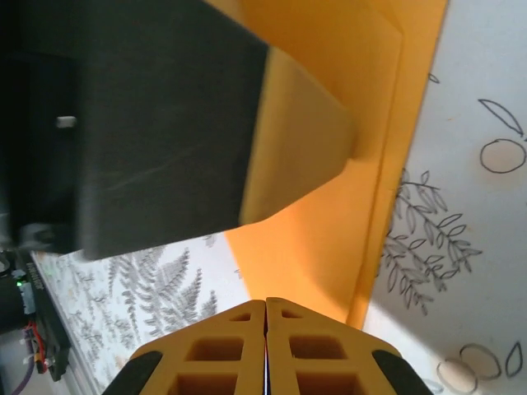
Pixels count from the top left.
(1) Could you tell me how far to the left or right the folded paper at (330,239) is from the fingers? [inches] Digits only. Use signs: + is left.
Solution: -0.8
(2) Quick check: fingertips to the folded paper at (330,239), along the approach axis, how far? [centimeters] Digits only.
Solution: 2.0
